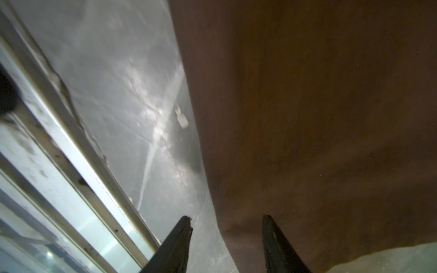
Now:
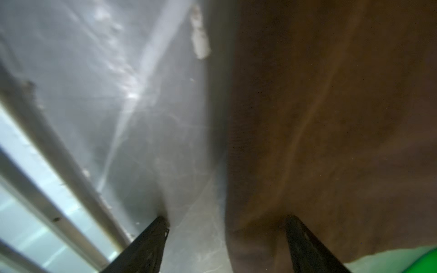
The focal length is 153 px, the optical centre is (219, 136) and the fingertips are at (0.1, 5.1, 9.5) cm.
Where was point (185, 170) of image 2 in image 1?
[188, 191]
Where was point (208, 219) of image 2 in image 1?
[212, 227]
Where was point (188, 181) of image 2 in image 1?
[191, 198]
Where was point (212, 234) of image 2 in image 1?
[219, 239]
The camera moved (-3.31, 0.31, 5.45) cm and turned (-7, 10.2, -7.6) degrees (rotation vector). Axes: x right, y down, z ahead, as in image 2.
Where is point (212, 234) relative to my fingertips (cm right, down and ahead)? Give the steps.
In image 1: (219, 239)
Lens distortion: small
Corrected for the turn = (219, 239) rotated by (7, -10.2, 7.6) degrees = (181, 213)
Disparity in x = 181 - 212 = -31 px
Pixels from centre = 181 - 219 = -38 px
Depth = (focal length * move right - pixels from centre * move ahead) / disparity = (153 * (-3.31) - (-38) * 5.45) / (-31) = (-506.43 - (-207.1)) / (-31) = -299.33 / (-31) = 9.7 cm
Right of the camera: about -0.4 cm
Down from the camera: about 5.7 cm
Offset = (right, down, depth) - fingertips = (-0.4, 5.7, 9.7) - (0.1, 5.1, 9.5) = (-0.5, 0.6, 0.2) cm
Between the fingers? yes
